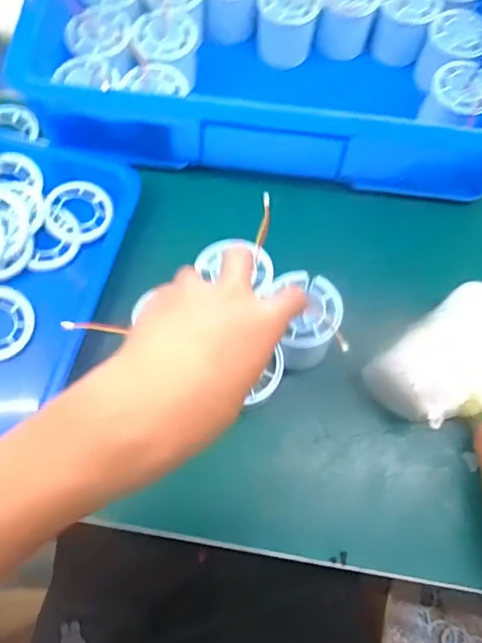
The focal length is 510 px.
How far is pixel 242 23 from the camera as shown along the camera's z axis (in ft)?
1.59

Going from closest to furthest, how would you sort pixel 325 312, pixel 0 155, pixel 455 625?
1. pixel 325 312
2. pixel 0 155
3. pixel 455 625

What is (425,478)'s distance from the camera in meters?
0.40

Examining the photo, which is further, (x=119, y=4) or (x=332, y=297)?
(x=119, y=4)

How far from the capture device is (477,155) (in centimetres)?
40.9

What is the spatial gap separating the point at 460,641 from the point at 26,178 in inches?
43.49

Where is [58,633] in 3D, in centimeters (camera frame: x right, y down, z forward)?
(-18.1, 31.0, 50.9)

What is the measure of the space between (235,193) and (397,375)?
239mm

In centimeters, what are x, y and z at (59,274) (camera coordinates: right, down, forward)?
(-14.9, -3.9, 42.2)

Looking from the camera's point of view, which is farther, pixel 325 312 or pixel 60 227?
pixel 60 227

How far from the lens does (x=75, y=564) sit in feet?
1.72

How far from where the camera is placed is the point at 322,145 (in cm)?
41.9

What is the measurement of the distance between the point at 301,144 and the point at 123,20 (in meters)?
0.19

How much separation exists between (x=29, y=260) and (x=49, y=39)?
0.593 feet

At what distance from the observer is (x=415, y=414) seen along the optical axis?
360mm

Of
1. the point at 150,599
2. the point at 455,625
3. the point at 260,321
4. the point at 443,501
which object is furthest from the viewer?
the point at 455,625

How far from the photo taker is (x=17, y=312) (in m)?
0.41

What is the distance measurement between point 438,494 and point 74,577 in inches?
14.52

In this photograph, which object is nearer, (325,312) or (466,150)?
(325,312)

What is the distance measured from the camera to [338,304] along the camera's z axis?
354mm

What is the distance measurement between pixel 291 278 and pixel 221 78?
0.28 meters

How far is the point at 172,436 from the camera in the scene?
0.725 feet

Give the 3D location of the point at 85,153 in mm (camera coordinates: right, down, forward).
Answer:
(-132, -142, 435)
